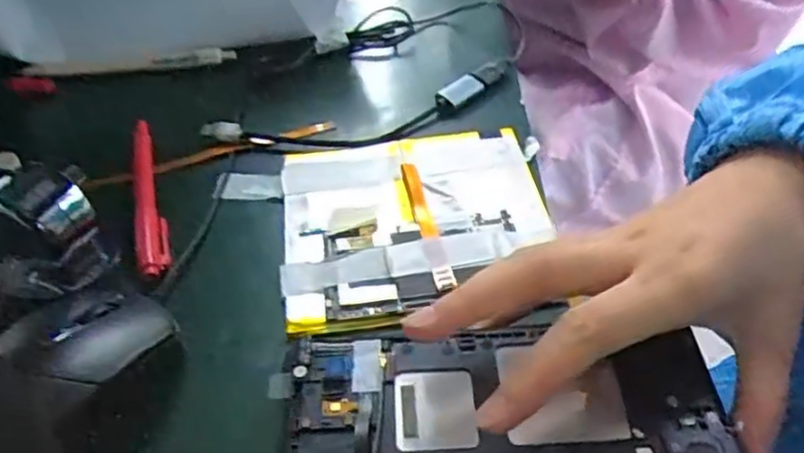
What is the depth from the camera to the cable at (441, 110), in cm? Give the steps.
Edges: (201, 131), (511, 64)
Actual size parallel to the image plane ≈ 18.3 cm
Size in pixels = √((511 − 201)² + (131 − 64)²) = 317 px
Focal length ≈ 690 px
Depth = focal length × actual size ÷ size in pixels = 690 × 18.3 ÷ 317 = 39.8 cm
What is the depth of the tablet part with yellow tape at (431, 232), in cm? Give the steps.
Edges: (280, 267), (552, 232)
Actual size parallel to the image plane ≈ 13.6 cm
Size in pixels = √((552 − 280)² + (267 − 232)²) = 274 px
Depth = focal length × actual size ÷ size in pixels = 690 × 13.6 ÷ 274 = 34.2 cm
